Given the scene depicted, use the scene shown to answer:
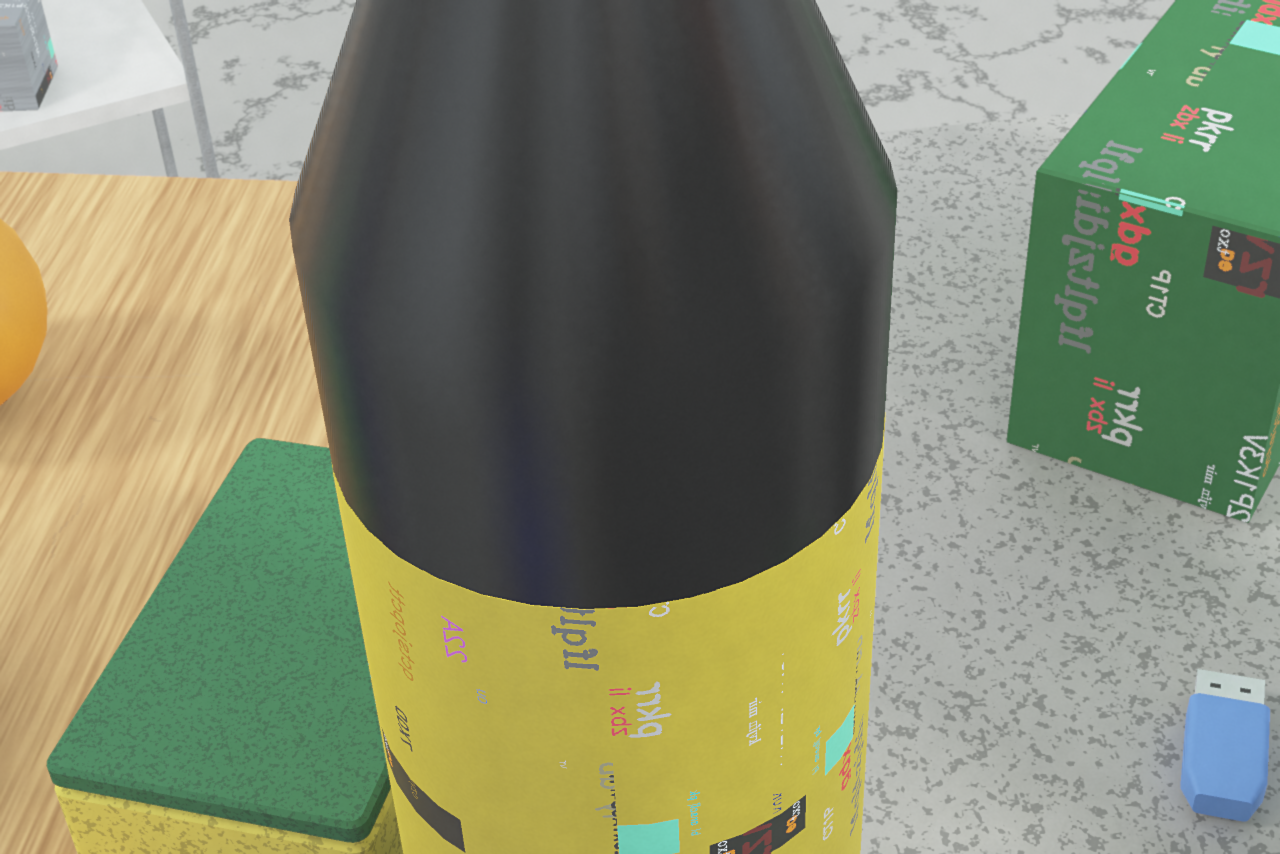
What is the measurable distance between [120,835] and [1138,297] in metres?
0.249

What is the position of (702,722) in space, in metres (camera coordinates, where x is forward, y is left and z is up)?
(0.252, -0.008, -0.039)

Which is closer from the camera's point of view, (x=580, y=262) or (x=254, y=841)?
(x=580, y=262)

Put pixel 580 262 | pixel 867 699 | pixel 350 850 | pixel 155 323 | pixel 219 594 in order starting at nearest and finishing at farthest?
pixel 580 262 → pixel 867 699 → pixel 350 850 → pixel 219 594 → pixel 155 323

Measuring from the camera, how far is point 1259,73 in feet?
1.517

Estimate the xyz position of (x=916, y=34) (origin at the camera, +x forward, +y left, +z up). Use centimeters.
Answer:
(209.2, -30.0, 42.5)

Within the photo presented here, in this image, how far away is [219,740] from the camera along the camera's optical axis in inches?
14.56

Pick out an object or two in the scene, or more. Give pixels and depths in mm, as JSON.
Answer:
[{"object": "sponge", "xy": [239, 689], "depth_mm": 380}]

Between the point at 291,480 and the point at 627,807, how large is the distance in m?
0.187

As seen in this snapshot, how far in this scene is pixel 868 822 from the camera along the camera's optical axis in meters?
0.397

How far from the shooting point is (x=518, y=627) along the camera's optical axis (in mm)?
241

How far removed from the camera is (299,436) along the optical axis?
495 millimetres

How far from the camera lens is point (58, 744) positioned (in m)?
0.371

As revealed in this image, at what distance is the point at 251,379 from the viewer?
514 millimetres

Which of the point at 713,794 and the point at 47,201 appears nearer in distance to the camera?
the point at 713,794

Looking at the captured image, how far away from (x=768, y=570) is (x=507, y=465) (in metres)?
0.038

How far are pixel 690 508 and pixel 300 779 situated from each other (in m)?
0.161

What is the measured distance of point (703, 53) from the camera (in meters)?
0.207
